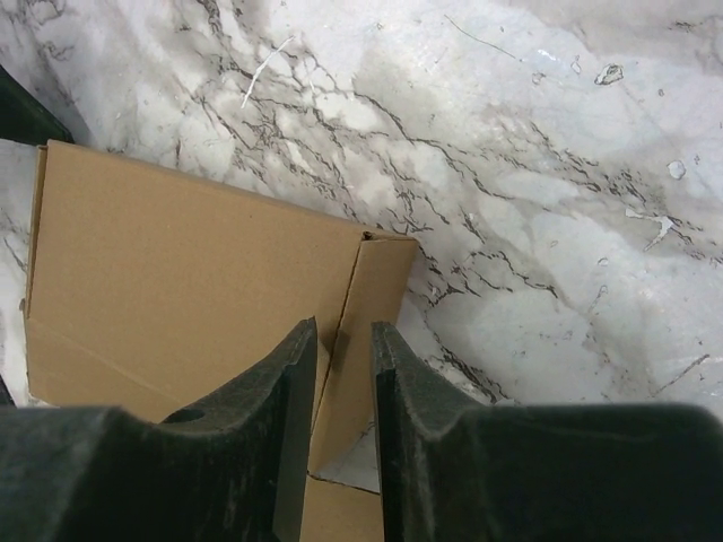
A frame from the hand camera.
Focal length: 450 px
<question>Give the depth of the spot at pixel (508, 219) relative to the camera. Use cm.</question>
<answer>Around 17.9 centimeters.</answer>
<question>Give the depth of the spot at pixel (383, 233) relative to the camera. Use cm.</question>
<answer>Around 16.6 centimeters.</answer>
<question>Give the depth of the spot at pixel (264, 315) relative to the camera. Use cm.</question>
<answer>Around 16.6 centimeters.</answer>
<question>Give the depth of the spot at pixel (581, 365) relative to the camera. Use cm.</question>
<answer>Around 17.2 centimeters.</answer>
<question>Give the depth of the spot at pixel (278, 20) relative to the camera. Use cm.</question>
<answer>Around 21.4 centimeters.</answer>
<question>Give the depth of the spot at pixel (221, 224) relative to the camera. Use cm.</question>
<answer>Around 17.1 centimeters.</answer>
